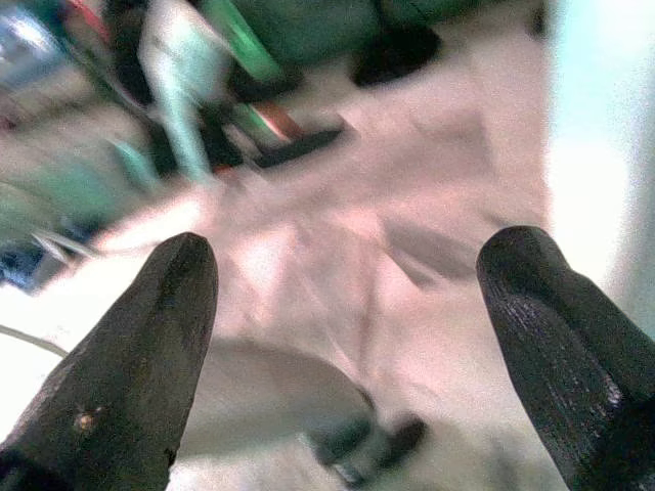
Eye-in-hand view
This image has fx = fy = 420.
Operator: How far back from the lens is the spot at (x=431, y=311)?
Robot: Approx. 0.883 m
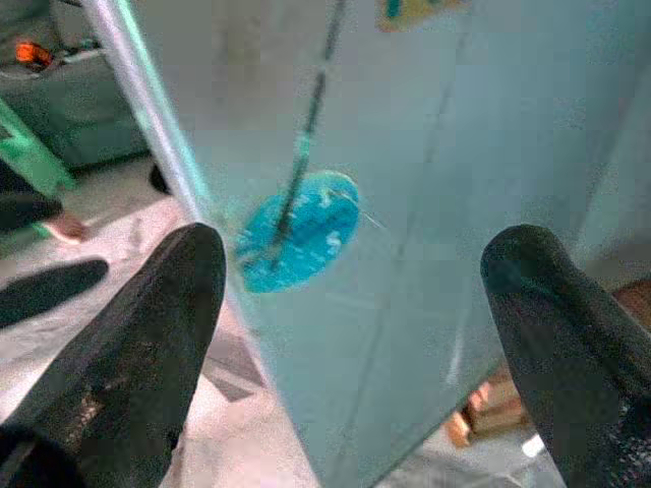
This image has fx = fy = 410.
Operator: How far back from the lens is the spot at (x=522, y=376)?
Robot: Approx. 0.086 m
